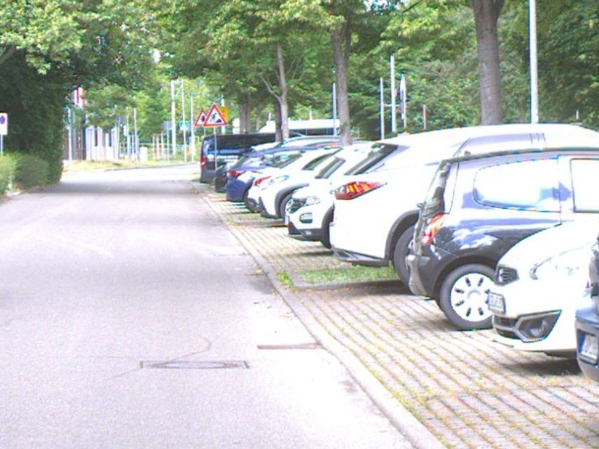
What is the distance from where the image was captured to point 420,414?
16.6m

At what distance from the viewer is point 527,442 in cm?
1458

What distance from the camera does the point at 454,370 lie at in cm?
1931

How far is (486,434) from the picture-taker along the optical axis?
1512 centimetres

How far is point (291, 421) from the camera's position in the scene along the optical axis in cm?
1660

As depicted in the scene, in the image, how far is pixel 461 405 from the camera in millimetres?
16806

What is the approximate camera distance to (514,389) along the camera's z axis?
1769cm
